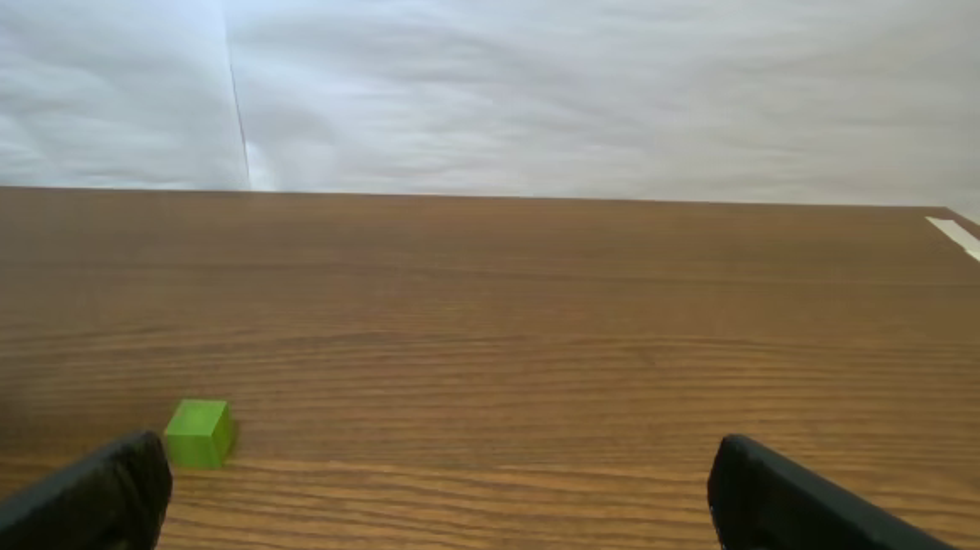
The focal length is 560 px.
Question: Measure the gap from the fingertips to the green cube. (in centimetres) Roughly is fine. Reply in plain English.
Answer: The separation between the fingertips and the green cube measures 25 cm.

